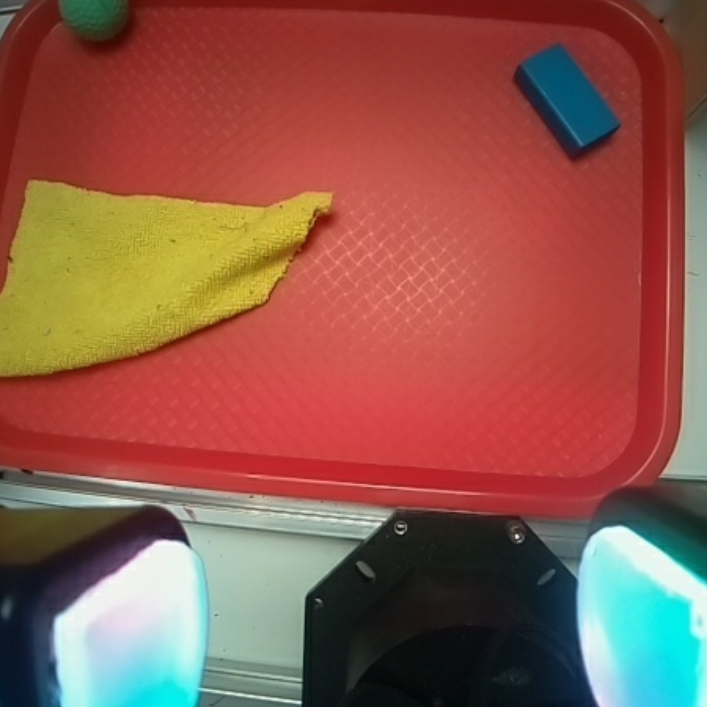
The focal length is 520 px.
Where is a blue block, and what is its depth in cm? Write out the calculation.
Pixel: (567, 99)
Edges: (533, 55), (598, 142)
Span in the image = sqrt((598 - 533)**2 + (142 - 55)**2) = 109 px
Physical span ~ 7.3 cm
Distance from the camera = focal length * physical span / span in the image = 520 * 7.3 / 109 = 34.8 cm
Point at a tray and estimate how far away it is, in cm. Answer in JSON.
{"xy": [368, 478], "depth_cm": 31.4}
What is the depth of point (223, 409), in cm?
33.0
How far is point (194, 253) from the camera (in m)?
0.336
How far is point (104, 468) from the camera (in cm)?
32.1
